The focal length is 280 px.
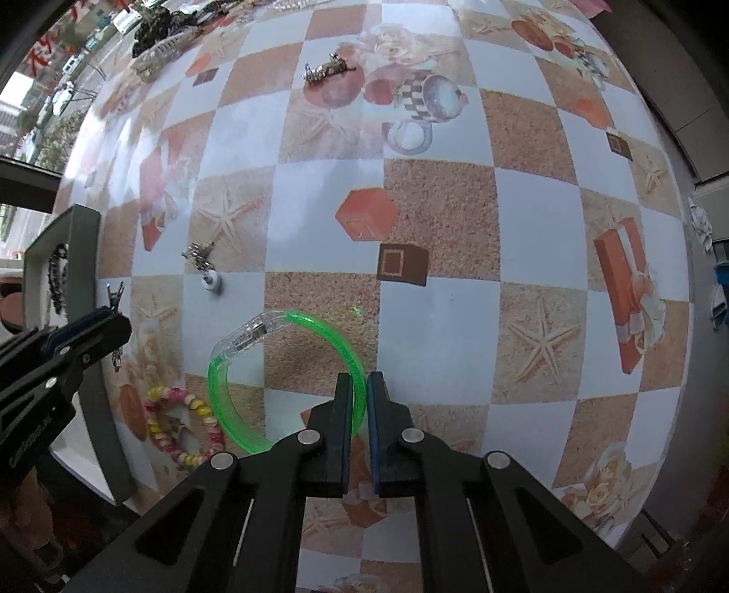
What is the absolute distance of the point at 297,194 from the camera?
0.145 m

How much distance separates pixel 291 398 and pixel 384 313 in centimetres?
6.5

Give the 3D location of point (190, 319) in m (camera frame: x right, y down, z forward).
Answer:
(-0.102, 0.005, 0.150)

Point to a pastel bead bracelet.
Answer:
[182, 429]

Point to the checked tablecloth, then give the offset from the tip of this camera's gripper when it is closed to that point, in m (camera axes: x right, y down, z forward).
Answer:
[456,319], offset (0.049, -0.032, 0.006)

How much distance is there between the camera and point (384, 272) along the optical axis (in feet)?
0.456

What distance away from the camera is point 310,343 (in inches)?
5.45

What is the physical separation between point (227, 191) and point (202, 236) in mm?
32

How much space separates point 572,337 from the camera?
126 mm

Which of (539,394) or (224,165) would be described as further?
(224,165)

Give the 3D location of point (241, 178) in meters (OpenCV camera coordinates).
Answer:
(-0.072, -0.083, 0.149)

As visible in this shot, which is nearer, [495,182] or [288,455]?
[288,455]

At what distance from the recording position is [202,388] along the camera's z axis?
15.1 cm

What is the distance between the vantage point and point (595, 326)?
123 mm

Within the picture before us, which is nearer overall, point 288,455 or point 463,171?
point 288,455

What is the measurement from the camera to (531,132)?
126mm

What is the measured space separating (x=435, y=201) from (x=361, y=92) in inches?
3.58

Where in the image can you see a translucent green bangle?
(292, 374)

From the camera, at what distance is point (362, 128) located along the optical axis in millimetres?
140

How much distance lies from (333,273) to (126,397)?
0.185m
